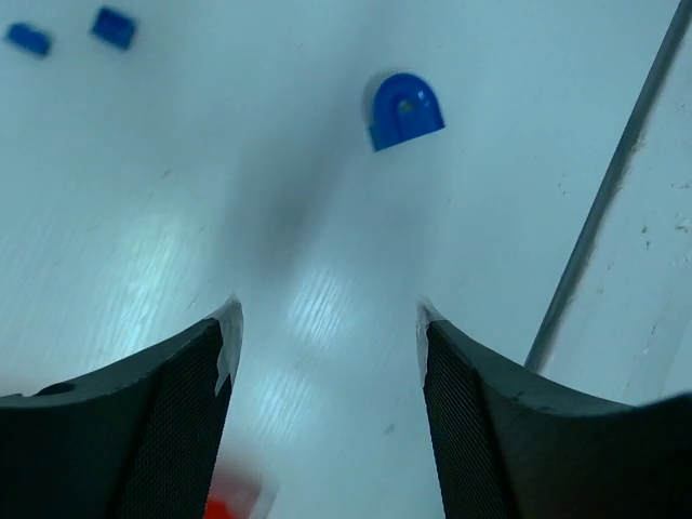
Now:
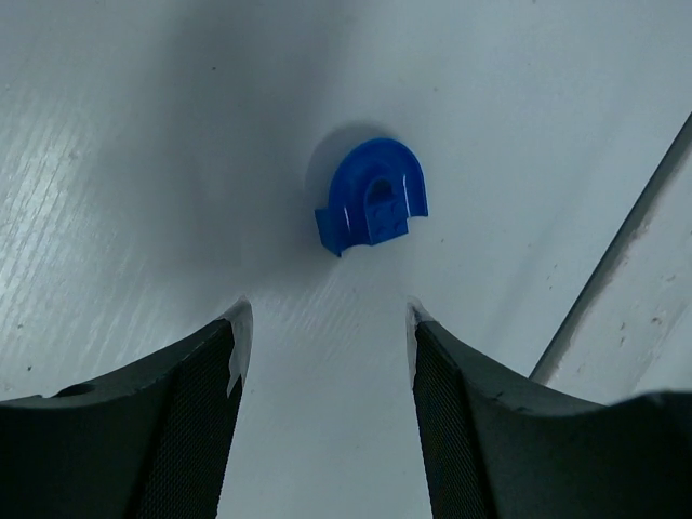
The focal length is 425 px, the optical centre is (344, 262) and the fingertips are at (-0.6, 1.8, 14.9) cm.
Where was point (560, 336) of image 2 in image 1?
[584, 238]
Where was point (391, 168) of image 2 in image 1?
[411, 94]
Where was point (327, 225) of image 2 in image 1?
[375, 133]
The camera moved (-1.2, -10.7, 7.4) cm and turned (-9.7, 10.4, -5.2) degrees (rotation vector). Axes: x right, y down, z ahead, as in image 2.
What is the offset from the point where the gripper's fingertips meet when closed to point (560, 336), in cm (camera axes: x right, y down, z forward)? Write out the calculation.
Match in image 1: (584, 238)
Lens distortion: small
Without the rotation = (584, 238) rotated by (9.7, -10.4, 5.2) degrees = (498, 187)
Parallax in y = 187 - 336 = -149 px
Pixels from centre = 187 - 262 = -75 px
Depth = (focal length · move down - pixels from centre · move ahead) / parallax = (425 · (-10.7) - (-75) · 7.4) / (-149) = (-4547.5 - (-555)) / (-149) = -3992.5 / (-149) = 26.8 cm
Right of the camera ≈ 13.8 cm
Down from the camera ≈ 4.8 cm
From the fingertips = (right, down, depth) - fingertips = (13.8, 4.8, 26.8) - (-0.6, 1.8, 14.9) = (14.4, 3.0, 11.9) cm
Between the fingers? no
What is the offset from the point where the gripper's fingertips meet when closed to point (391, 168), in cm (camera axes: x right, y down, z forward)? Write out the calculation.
Match in image 1: (411, 94)
Lens distortion: small
Without the rotation = (411, 94) rotated by (9.7, -10.4, 5.2) degrees = (355, 11)
Parallax in y = 11 - 168 = -157 px
Pixels from centre = 11 - 262 = -251 px
Depth = (focal length · move down - pixels from centre · move ahead) / parallax = (425 · (-10.7) - (-251) · 7.4) / (-157) = (-4547.5 - (-1857.4)) / (-157) = -2690.1 / (-157) = 17.1 cm
Right of the camera = (x - centre x) · depth / focal length = (391 - 344) · 17.1 / 425 = 1.9 cm
Down from the camera = (y - centre y) · depth / focal length = (168 - 262) · 17.1 / 425 = -3.8 cm
From the fingertips = (right, down, depth) - fingertips = (1.9, -3.8, 17.1) - (-0.6, 1.8, 14.9) = (2.5, -5.6, 2.2) cm
Between the fingers? no
